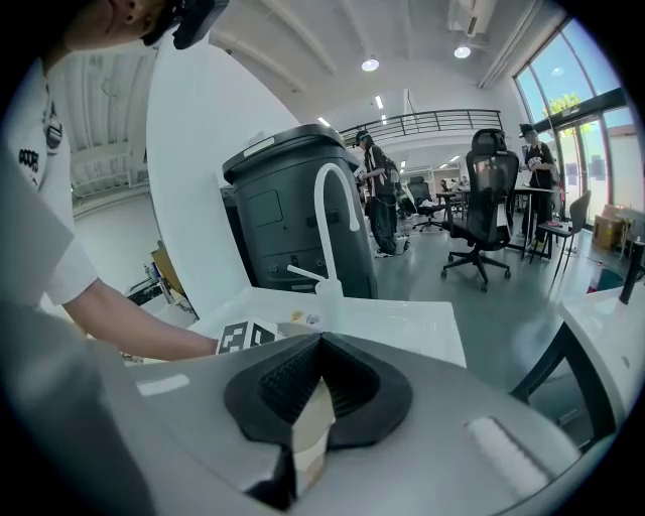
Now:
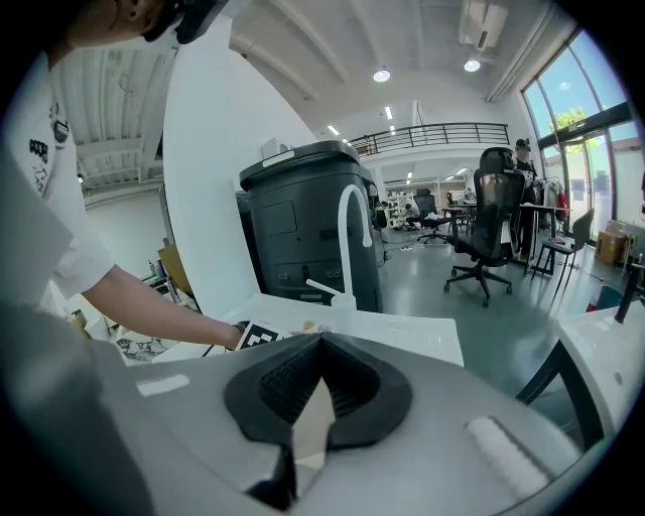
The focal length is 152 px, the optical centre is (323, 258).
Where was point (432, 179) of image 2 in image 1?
[426, 168]
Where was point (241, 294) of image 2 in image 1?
[232, 288]
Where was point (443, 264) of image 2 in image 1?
[440, 251]
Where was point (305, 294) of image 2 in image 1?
[296, 285]
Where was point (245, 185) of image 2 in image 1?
[229, 178]
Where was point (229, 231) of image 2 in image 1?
[215, 225]
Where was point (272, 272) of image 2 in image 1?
[262, 264]
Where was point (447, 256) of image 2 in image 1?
[444, 243]
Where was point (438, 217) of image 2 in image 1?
[433, 204]
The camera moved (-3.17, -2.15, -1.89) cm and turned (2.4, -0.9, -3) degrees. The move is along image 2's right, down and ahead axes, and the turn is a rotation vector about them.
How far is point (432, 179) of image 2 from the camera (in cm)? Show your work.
Same point in image 1: (426, 168)
Lens distortion: too large to triangulate
Depth ≈ 416.0 cm
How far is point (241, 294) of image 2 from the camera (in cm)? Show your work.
Same point in image 1: (232, 288)
Lens distortion: too large to triangulate
Depth ≈ 58.0 cm
